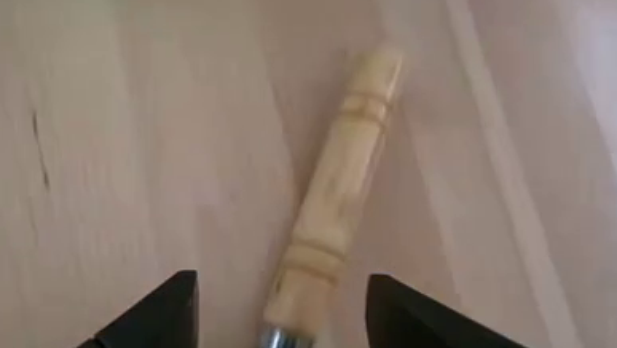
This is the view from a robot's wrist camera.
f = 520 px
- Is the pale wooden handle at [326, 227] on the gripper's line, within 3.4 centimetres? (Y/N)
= Y.
